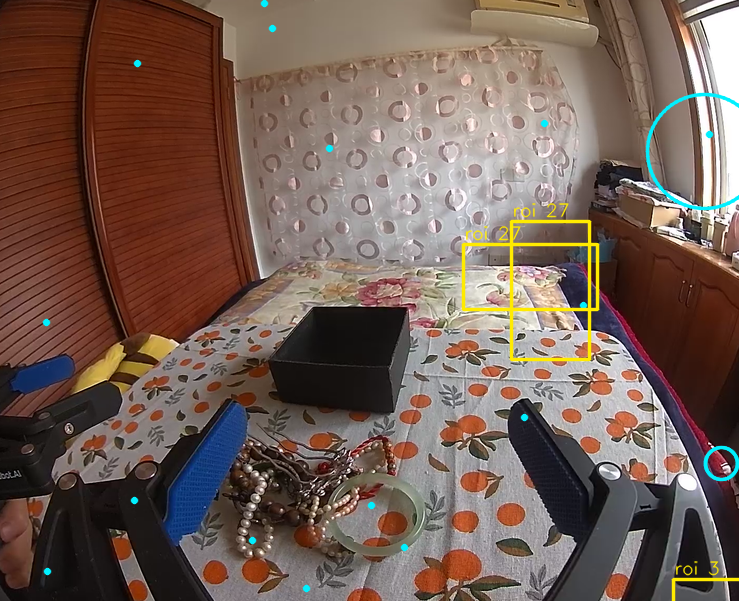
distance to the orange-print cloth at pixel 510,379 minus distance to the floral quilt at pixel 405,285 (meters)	-1.01
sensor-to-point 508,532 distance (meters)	0.17
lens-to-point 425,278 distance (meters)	1.36
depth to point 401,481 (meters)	0.22
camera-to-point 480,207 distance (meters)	2.01
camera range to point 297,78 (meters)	1.86
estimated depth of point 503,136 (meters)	1.77
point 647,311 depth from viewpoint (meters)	1.18
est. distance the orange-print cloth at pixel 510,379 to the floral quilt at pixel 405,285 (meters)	1.02
